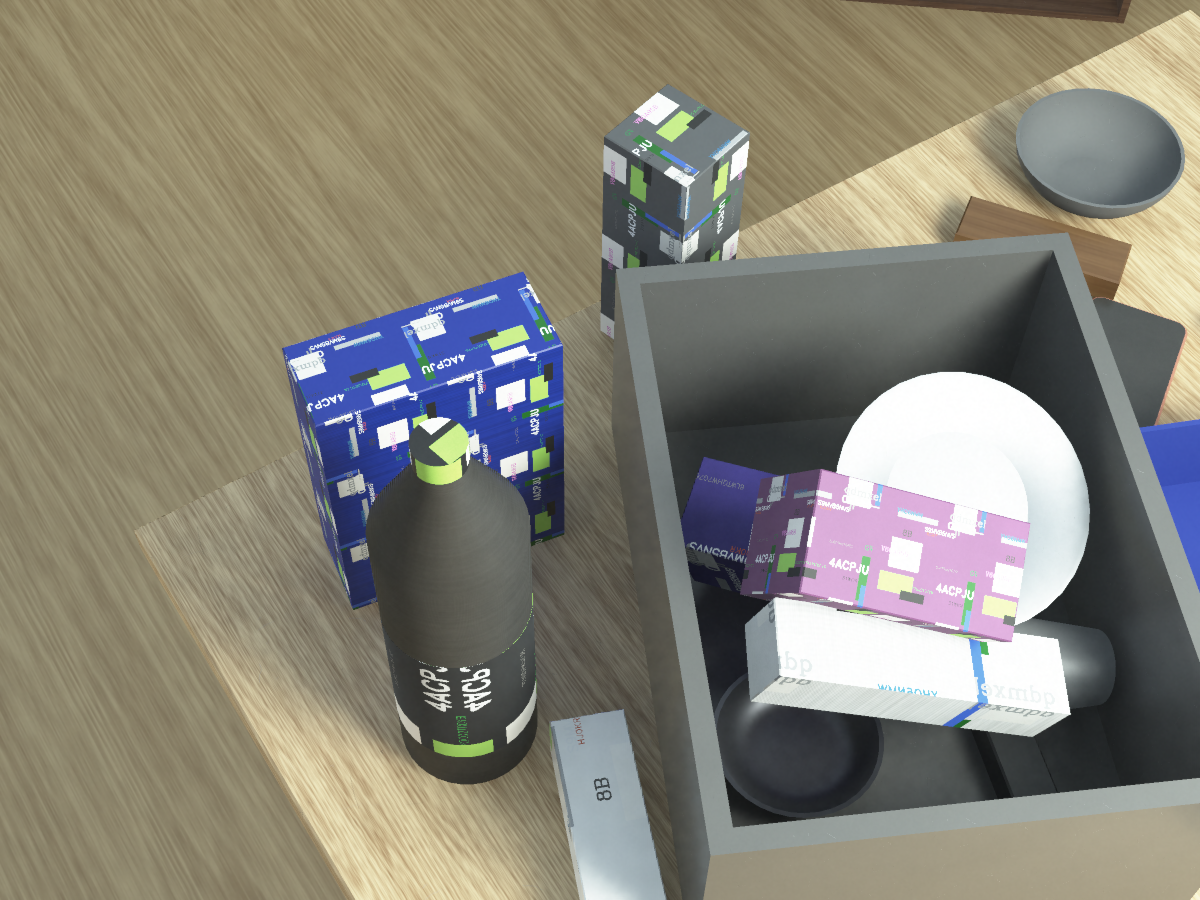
Question: Given the spot at x=51, y=553 and the spot at x=398, y=877, return the one farther from the camera.
Answer: The spot at x=51, y=553.

Question: Compute the depth of the spot at x=1185, y=300 in camera coordinates. No need to be exact.
Answer: 1331 millimetres.

Question: Give the 3D distance separating the spot at x=398, y=877 and the box near x=902, y=670. No need to be exact.
Answer: 336 millimetres.

Question: For this image, determine the depth of the box near x=902, y=670. No need to be exact.
Answer: 962 millimetres.

Question: Distance from the spot at x=51, y=553 to the spot at x=891, y=175? No need to be exact.
Answer: 1284 millimetres.

Question: Give the depth of the spot at x=562, y=723 relative to the camera. No need to be exact.
Answer: 1074 millimetres.

